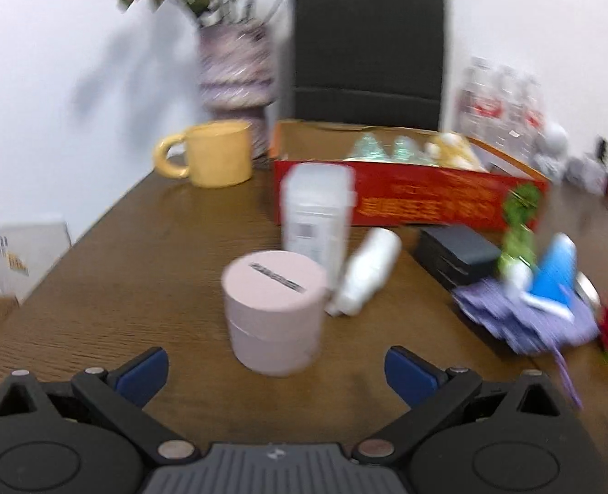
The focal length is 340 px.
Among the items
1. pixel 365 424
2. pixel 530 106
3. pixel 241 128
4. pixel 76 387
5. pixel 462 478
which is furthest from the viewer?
pixel 530 106

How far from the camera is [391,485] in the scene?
47 millimetres

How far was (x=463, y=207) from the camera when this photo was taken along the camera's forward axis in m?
0.337

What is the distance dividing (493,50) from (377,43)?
0.988 ft

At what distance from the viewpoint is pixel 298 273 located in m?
0.183

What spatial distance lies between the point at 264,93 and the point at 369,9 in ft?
0.724

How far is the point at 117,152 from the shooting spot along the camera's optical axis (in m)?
0.641

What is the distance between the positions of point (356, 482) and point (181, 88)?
68.7 cm

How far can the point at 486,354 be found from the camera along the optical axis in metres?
0.194

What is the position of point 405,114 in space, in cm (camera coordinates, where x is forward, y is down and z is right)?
(51.2, -21.6, 16.7)

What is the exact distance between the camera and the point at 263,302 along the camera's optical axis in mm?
162

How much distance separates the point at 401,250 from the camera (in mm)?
309

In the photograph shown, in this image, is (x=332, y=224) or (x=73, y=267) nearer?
(x=332, y=224)

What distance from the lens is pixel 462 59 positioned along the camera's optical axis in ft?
1.827

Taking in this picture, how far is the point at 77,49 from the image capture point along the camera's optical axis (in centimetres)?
51.8

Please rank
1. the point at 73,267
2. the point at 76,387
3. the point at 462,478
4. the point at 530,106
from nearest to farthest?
the point at 462,478 → the point at 76,387 → the point at 73,267 → the point at 530,106

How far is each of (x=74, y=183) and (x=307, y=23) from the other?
2.024 feet

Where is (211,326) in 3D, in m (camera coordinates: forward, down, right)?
(0.215, 0.052, -0.061)

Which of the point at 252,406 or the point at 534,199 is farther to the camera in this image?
the point at 534,199

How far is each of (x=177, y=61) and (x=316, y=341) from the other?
0.607 m

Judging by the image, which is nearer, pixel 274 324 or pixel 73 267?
pixel 274 324

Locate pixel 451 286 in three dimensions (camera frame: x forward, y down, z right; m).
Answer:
(0.251, 0.030, 0.116)

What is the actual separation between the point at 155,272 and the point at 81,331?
84 mm
